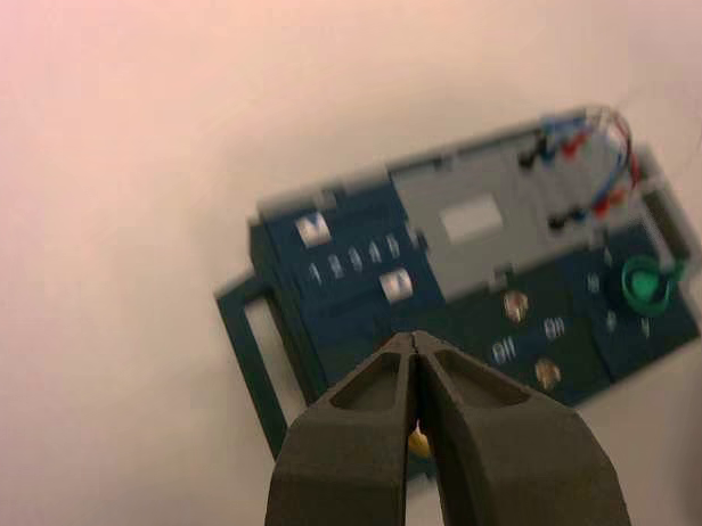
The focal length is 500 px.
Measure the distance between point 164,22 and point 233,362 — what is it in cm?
32.2

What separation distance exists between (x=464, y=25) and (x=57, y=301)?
18.76 inches

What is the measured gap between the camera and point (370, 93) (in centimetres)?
48.9

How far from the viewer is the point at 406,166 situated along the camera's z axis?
0.375 meters

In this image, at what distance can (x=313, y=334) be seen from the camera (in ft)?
1.075

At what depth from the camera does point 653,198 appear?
16.52 inches

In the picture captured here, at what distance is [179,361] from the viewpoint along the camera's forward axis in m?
0.391

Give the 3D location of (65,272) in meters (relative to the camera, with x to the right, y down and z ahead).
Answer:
(-0.220, 0.008, 0.393)

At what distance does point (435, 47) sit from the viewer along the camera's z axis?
51.9cm

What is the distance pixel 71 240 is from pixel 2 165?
0.271ft

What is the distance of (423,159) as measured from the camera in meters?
0.380

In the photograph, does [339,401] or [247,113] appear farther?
[247,113]

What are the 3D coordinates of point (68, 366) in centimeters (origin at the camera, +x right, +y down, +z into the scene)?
(-20.8, 7.7, 37.6)

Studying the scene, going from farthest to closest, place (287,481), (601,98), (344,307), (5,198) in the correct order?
1. (601,98)
2. (5,198)
3. (344,307)
4. (287,481)

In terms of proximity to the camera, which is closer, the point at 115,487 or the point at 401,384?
the point at 401,384

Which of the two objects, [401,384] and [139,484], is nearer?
[401,384]

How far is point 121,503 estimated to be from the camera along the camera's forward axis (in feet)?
1.173

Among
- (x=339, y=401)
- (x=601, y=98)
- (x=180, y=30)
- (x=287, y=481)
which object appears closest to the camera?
(x=287, y=481)

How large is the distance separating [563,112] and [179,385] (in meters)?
0.471

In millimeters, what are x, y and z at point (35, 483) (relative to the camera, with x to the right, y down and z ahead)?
(-218, 154, 353)

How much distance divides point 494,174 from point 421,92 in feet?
0.518

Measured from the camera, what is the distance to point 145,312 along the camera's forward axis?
0.396 meters

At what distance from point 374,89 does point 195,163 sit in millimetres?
188
